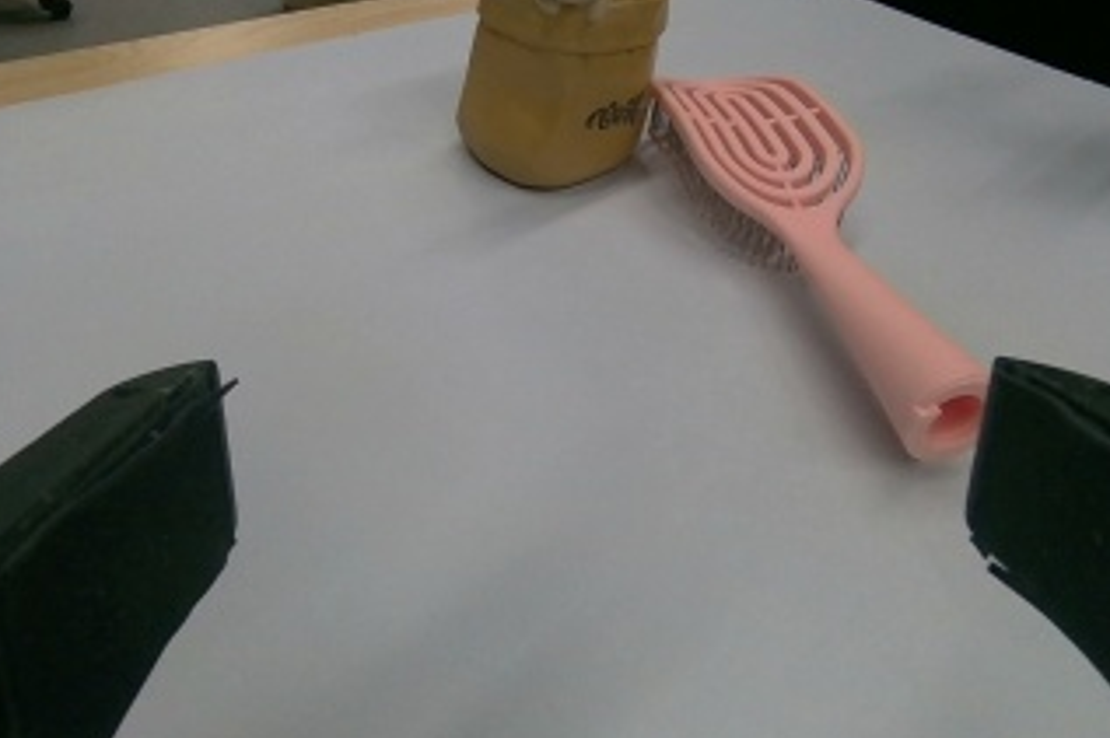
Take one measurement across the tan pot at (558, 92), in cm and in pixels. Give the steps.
Actual size ≈ 7.4 cm
Edge pixels: (474, 51), (648, 87)
Apparent size = √((648 − 474)² + (87 − 51)²) = 178 px
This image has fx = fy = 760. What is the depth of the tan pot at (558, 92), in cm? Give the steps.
Distance = focal length × actual size / apparent size = 760 × 7.4 / 178 = 31.6 cm
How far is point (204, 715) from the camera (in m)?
0.157
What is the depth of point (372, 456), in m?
0.212
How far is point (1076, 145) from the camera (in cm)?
42.0
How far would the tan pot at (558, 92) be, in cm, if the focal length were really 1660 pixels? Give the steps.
Distance = focal length × actual size / apparent size = 1660 × 7.4 / 178 = 69.0 cm
